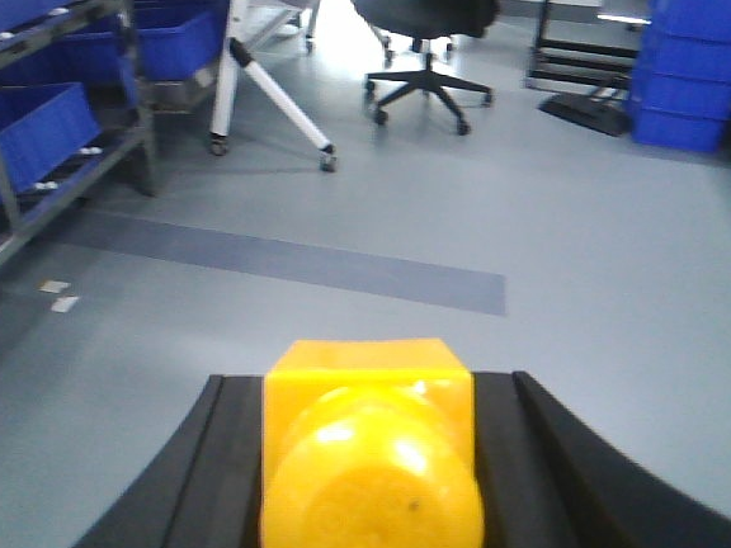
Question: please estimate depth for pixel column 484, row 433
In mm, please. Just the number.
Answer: 118

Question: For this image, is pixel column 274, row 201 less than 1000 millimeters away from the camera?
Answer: Nope

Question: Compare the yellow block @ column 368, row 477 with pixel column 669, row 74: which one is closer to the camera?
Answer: yellow block @ column 368, row 477

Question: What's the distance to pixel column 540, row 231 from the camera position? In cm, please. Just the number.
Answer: 215.0

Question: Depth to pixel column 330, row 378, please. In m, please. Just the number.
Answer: 0.097

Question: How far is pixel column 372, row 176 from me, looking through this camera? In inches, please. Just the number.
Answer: 94.8

